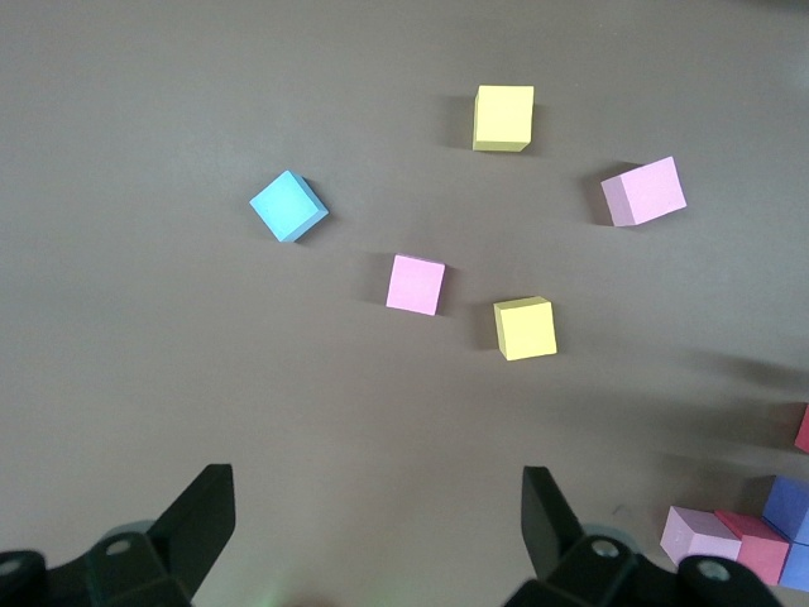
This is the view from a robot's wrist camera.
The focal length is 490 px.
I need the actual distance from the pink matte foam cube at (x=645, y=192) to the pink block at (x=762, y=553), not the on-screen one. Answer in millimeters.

483 millimeters

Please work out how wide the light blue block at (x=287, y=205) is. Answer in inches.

2.6 inches

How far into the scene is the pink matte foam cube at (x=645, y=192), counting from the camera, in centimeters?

55.1 centimeters

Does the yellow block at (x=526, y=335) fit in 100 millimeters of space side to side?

yes

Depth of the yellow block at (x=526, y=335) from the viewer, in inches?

23.0 inches

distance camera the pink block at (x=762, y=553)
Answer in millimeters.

618 millimeters

